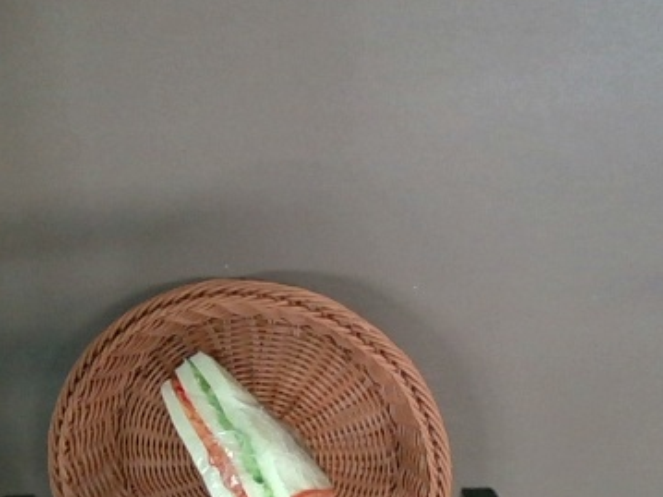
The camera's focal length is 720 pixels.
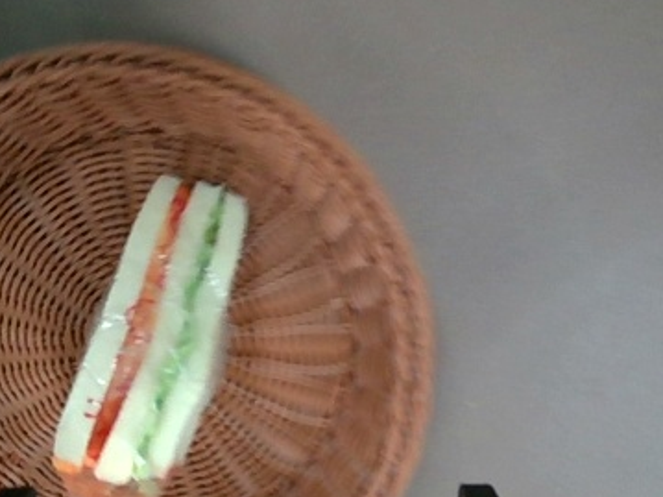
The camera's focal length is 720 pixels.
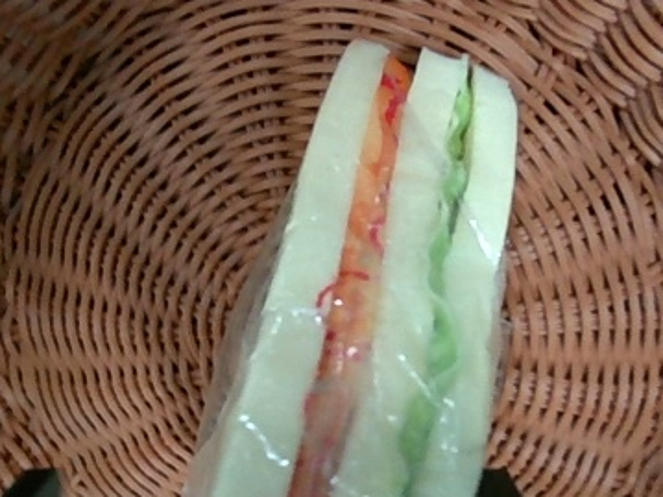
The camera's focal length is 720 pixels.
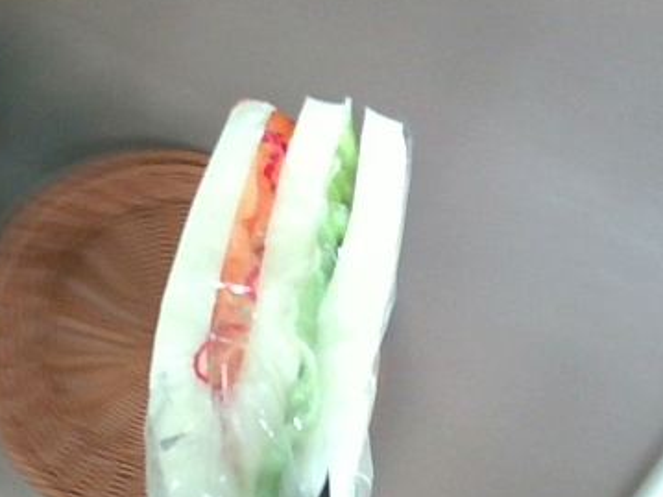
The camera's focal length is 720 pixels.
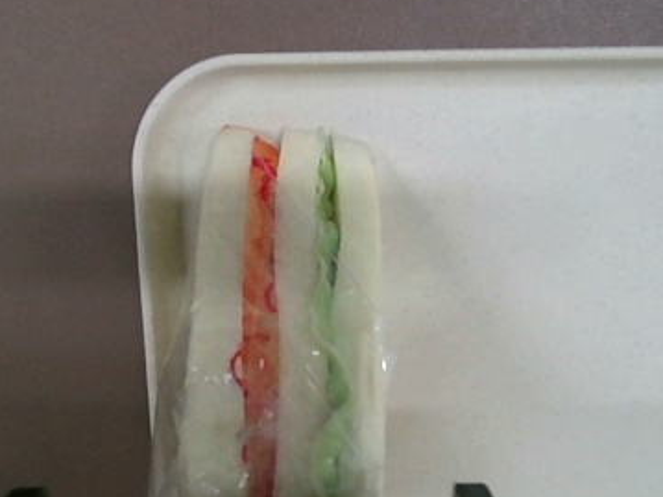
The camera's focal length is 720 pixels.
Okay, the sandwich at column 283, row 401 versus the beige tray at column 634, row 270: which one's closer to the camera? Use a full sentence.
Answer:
Out of the sandwich at column 283, row 401 and the beige tray at column 634, row 270, closest to the camera is the sandwich.
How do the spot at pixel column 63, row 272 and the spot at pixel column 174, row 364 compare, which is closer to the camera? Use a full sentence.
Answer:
When the spot at pixel column 63, row 272 and the spot at pixel column 174, row 364 are compared by distance to the camera, the closer is the spot at pixel column 174, row 364.
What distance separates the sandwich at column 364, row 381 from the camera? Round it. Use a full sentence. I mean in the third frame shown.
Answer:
Relative to the camera, the sandwich at column 364, row 381 sits at a depth of 0.14 m.
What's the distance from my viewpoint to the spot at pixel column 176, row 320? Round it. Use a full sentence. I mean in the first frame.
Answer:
The camera's distance to the spot at pixel column 176, row 320 comes out to 0.52 m.
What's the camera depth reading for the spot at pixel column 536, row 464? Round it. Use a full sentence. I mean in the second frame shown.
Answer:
The depth at the spot at pixel column 536, row 464 is 0.39 m.
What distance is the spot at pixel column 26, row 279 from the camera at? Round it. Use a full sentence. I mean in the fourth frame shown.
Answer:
The spot at pixel column 26, row 279 appears at a camera distance of 0.53 m.
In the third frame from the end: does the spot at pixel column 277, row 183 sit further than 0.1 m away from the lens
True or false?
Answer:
true
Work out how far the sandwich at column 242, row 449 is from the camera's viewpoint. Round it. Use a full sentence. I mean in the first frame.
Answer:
The sandwich at column 242, row 449 is at a depth of 0.47 m.
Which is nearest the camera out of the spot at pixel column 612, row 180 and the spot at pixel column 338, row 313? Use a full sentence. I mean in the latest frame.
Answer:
Comparing the spot at pixel column 612, row 180 with the spot at pixel column 338, row 313, the nearer to the camera is the spot at pixel column 338, row 313.
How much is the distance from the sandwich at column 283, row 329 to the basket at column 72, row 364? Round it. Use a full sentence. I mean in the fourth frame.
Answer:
The estimated distance from the basket at column 72, row 364 to the sandwich at column 283, row 329 is 0.46 m.
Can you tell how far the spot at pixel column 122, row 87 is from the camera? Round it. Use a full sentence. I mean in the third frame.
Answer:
Relative to the camera, the spot at pixel column 122, row 87 sits at a depth of 0.23 m.
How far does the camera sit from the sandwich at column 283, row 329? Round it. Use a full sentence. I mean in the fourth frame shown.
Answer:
The depth of the sandwich at column 283, row 329 is 0.15 m.
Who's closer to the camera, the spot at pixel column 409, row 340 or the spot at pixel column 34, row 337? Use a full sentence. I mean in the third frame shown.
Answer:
Between the spot at pixel column 34, row 337 and the spot at pixel column 409, row 340, the nearer to the camera turns out to be the spot at pixel column 409, row 340.
